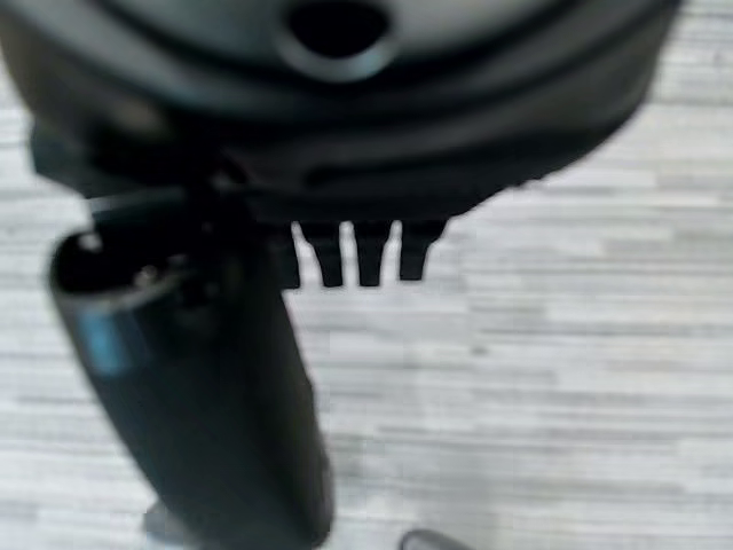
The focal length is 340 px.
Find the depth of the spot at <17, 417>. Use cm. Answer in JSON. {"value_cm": 64.5}
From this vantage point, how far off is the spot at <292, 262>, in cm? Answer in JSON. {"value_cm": 12.3}
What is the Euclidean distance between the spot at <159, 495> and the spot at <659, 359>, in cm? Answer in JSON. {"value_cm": 76.6}
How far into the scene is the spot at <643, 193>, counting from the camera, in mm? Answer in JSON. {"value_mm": 676}
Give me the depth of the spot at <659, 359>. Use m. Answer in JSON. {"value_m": 0.598}
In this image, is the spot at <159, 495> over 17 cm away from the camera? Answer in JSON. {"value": false}
